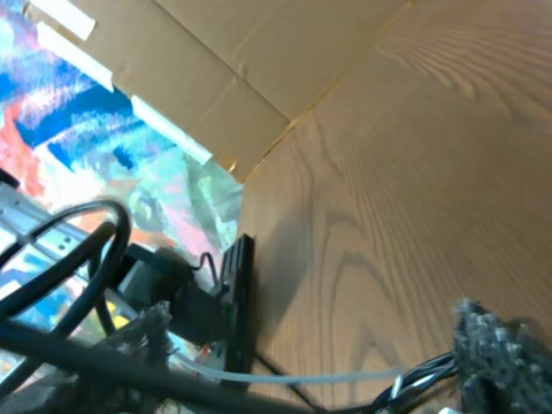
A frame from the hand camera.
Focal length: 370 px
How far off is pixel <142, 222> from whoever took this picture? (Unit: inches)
around 43.0 inches
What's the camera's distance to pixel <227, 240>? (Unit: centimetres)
around 111.2 centimetres
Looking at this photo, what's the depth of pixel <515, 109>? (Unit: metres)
around 0.329 metres
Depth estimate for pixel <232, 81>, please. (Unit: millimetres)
around 886 millimetres
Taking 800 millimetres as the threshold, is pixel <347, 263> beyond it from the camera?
no
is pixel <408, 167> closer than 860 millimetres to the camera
yes
